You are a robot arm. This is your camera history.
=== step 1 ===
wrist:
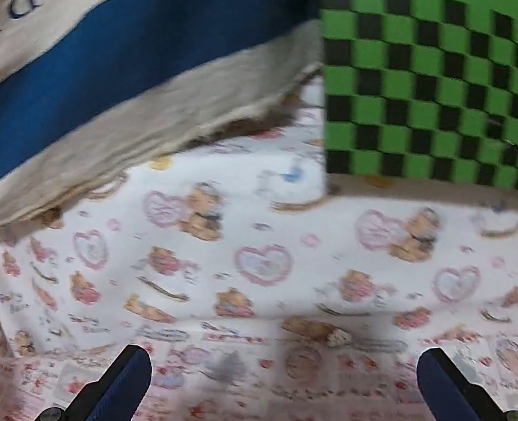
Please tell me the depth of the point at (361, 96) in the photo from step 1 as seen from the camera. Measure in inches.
about 5.1 inches
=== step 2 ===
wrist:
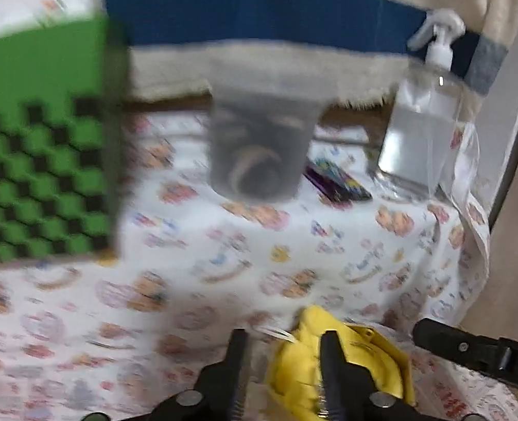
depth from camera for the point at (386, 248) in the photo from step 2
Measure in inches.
about 11.0 inches
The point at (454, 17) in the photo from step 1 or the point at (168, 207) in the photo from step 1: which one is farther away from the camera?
the point at (168, 207) in the photo from step 1
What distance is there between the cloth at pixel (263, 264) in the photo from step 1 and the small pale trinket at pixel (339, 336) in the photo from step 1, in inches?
about 3.4 inches
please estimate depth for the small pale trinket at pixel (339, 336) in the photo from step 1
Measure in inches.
about 8.6 inches
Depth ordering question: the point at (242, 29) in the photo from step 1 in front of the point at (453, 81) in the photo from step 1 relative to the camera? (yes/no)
no
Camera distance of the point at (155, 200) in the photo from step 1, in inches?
about 7.6 inches
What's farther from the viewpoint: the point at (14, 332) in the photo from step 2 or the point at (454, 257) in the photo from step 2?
the point at (454, 257) in the photo from step 2
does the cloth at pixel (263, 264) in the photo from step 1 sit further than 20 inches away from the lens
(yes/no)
no
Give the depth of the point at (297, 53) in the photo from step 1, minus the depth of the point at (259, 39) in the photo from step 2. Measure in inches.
-1.6 inches
